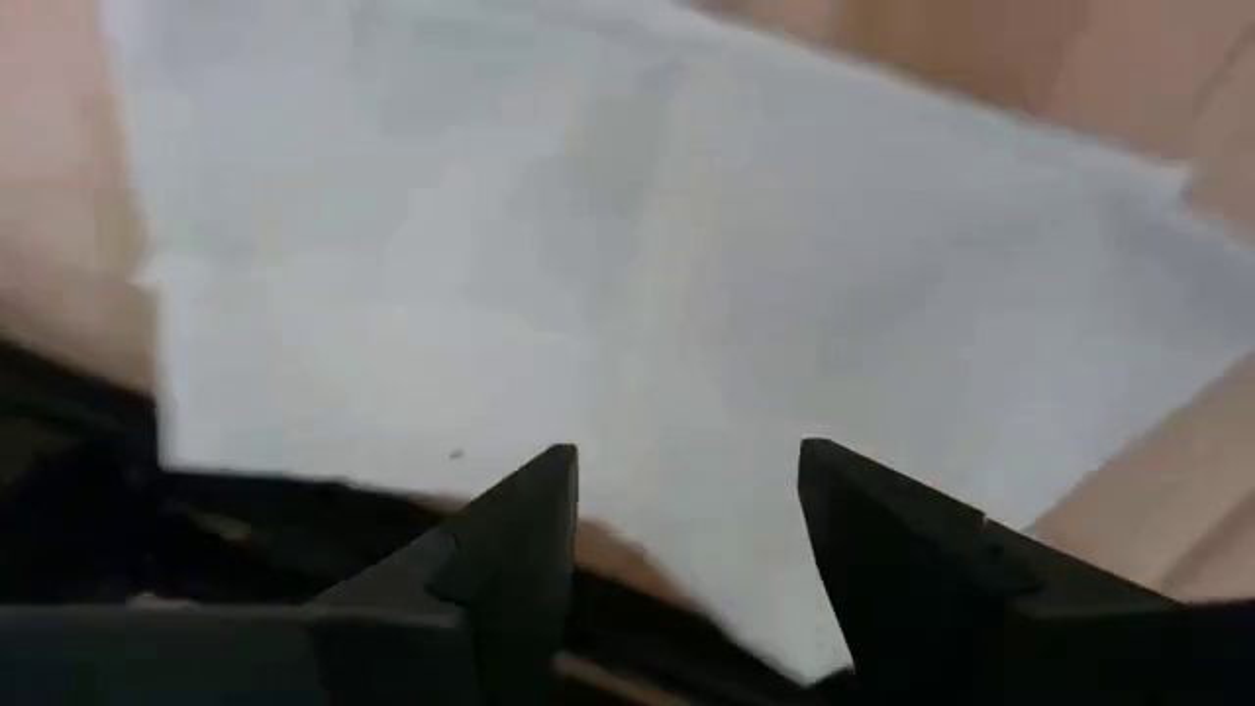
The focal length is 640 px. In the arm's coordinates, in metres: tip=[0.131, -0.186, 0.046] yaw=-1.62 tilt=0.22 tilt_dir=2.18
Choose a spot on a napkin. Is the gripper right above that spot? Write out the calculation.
Napkin: pixel (648, 295)
Spot straight below the gripper: (713, 333)
Gap right in the picture ≈ -0.016 m
Gap up in the picture ≈ 0.008 m
Picture right, in the arm's axes = (cos(yaw), sin(yaw)) = (cos(-1.62), sin(-1.62)) = (-0.049, -0.999)
Picture up, in the arm's axes = (-sin(yaw), cos(yaw)) = (0.999, -0.049)
Move = gap right × picture right + gap up × picture up = -0.016 × (-0.049, -0.999) + 0.008 × (0.999, -0.049) = (0.009, 0.016) m
Target = tip + move = (0.131, -0.186) + (0.009, 0.016) = (0.140, -0.170) m
Length of the move = √(0.009² + 0.016²) = 0.018 m
Lined up (within 0.02 m)? 0.018 < 0.02, so yes
